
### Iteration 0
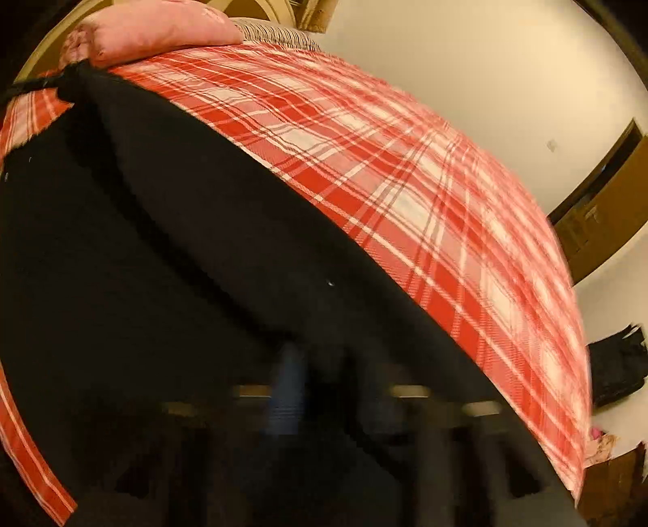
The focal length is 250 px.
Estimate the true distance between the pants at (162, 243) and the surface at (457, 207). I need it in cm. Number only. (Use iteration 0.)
37.0
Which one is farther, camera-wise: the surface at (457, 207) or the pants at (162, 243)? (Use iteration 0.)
surface at (457, 207)

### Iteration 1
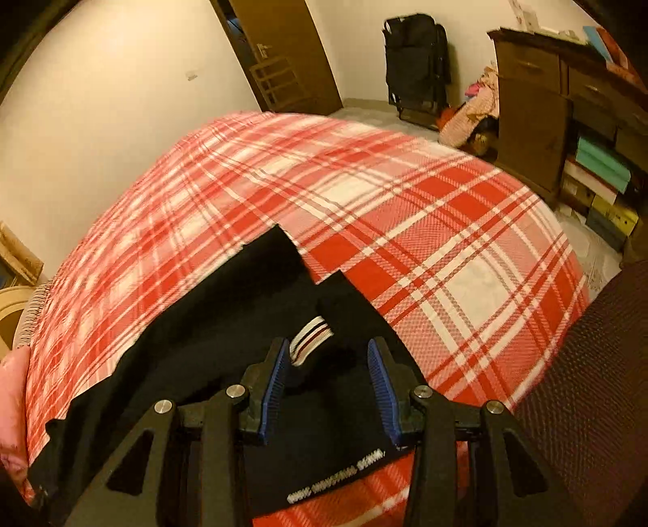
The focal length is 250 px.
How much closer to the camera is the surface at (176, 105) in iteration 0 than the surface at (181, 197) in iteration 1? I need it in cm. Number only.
22.1
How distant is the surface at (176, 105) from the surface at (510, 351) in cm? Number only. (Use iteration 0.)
52.7

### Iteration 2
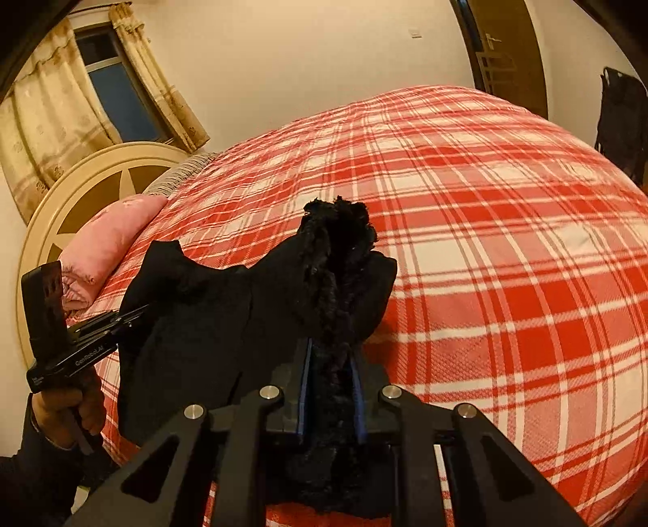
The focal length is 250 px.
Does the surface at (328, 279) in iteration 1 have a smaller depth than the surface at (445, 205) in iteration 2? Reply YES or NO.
YES
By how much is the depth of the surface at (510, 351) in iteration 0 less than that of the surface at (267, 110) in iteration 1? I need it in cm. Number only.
157.5
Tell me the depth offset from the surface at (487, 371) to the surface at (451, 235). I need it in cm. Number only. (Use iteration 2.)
9.5
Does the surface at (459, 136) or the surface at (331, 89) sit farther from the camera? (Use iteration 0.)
surface at (459, 136)
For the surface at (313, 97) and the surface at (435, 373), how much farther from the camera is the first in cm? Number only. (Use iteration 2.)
155.7
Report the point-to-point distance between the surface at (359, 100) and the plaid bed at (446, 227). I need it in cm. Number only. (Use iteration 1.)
262.7
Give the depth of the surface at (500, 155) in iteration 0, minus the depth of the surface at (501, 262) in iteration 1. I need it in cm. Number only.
132.5
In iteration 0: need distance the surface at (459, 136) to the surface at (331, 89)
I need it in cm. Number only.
63.9
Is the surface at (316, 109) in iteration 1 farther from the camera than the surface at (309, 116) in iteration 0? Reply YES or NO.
YES
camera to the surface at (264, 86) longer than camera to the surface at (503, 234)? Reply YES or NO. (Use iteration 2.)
YES
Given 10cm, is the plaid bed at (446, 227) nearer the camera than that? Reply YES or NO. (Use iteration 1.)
NO
